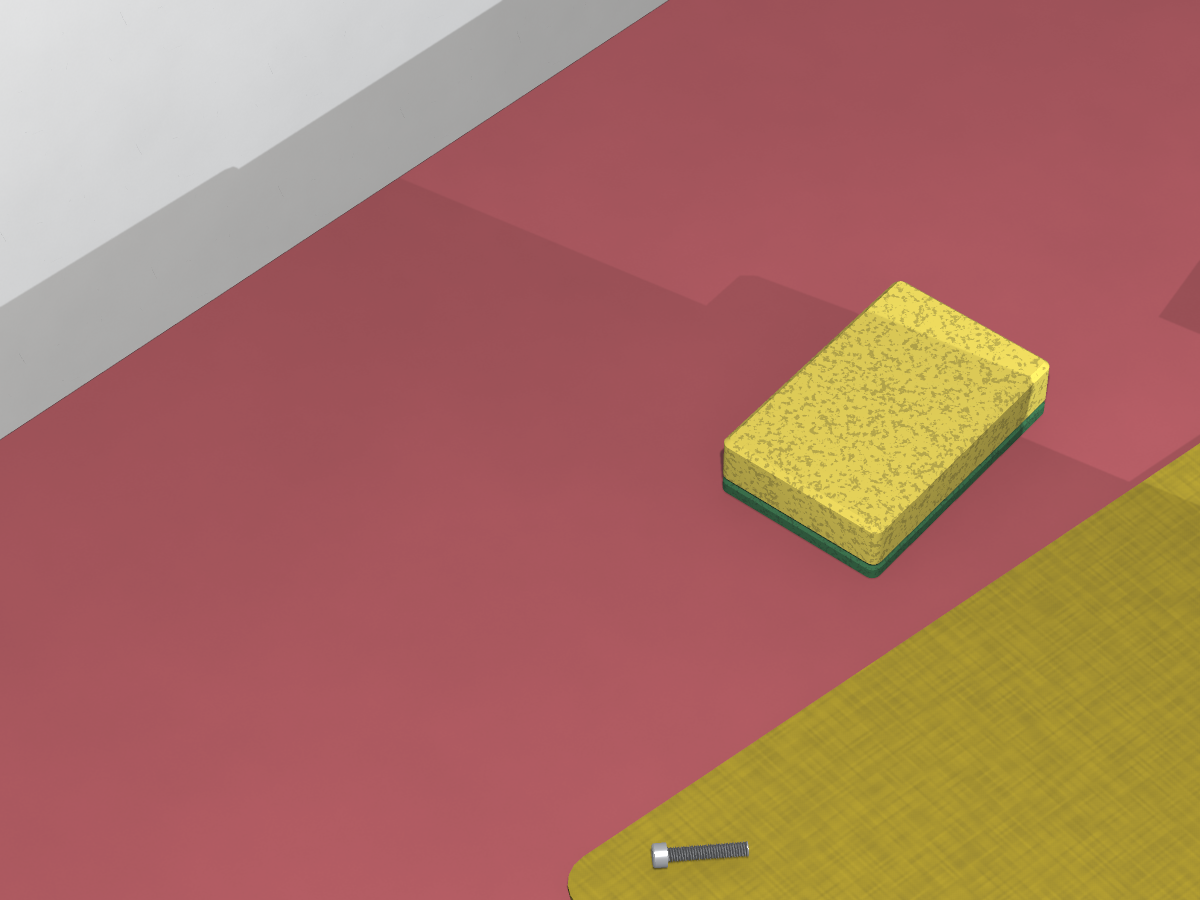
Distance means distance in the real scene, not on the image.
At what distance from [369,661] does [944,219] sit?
28.9 centimetres

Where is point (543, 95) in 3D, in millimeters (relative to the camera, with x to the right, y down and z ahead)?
(-21, -133, 1450)

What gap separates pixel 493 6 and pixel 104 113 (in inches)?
7.95

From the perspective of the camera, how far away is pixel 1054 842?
3.980ft

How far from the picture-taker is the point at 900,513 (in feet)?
4.191

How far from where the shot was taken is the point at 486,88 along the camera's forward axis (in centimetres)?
155.2

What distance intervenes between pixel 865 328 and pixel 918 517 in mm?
78

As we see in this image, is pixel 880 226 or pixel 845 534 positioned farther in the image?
pixel 880 226

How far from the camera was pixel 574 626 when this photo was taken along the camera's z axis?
1.275 meters

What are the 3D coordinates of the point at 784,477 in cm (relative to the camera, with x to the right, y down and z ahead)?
(6.2, 0.9, 128.7)

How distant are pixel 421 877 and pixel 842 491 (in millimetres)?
196

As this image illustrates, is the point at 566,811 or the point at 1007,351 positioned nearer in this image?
the point at 566,811

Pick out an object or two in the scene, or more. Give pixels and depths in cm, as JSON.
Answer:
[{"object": "bolt", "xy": [695, 852], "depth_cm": 120.4}]

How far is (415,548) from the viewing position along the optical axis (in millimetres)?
1298

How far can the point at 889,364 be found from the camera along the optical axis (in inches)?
51.99

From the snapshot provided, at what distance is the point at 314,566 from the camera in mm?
1293

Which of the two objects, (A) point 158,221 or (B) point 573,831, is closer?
(B) point 573,831

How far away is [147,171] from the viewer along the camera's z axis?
142.2 centimetres
